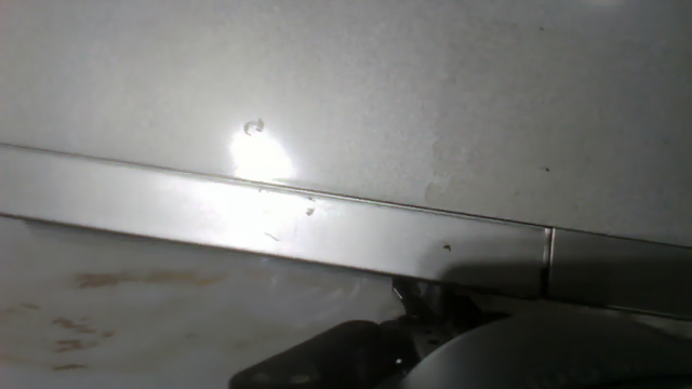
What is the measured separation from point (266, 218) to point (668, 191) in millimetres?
135

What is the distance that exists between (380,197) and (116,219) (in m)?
0.089

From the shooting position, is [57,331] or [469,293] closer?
[469,293]

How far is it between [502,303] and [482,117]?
62 mm

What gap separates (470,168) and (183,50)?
0.345 feet

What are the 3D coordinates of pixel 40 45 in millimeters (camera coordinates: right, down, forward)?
(-106, -51, 167)

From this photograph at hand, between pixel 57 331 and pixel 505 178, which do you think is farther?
pixel 57 331

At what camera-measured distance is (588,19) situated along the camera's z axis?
0.549 ft

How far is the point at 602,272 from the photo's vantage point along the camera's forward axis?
0.163 meters

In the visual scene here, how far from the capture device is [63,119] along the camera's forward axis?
0.165 metres

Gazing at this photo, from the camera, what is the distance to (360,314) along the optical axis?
42.7cm

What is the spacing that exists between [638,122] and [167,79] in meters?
0.160

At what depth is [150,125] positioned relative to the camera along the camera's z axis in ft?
0.541

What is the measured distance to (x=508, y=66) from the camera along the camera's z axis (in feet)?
0.546

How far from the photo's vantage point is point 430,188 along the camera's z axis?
0.539ft

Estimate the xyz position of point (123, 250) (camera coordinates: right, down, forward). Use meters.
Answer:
(-0.201, 0.047, 0.430)

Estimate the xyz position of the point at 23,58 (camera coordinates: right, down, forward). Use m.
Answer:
(-0.112, -0.047, 0.166)

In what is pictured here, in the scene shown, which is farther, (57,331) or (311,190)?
(57,331)

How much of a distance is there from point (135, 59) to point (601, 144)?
0.160 metres

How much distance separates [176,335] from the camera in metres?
0.425

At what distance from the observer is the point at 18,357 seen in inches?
16.57
